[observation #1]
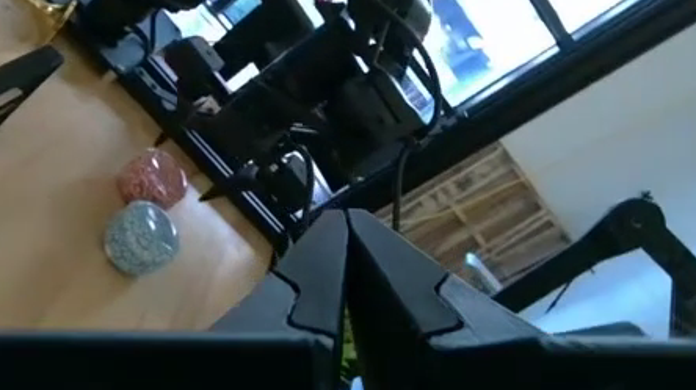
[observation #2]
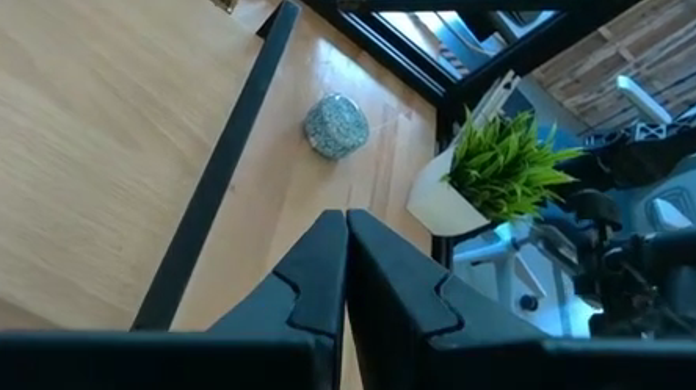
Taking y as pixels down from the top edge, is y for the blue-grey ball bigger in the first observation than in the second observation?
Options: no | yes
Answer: yes
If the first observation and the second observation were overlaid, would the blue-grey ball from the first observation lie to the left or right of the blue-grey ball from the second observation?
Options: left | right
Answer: left
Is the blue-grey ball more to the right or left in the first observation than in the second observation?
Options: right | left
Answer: left
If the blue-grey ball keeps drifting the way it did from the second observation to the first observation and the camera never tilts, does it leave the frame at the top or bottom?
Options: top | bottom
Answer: bottom
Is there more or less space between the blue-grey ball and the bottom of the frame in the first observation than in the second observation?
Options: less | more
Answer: less
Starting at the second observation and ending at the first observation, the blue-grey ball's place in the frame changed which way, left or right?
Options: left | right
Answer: left
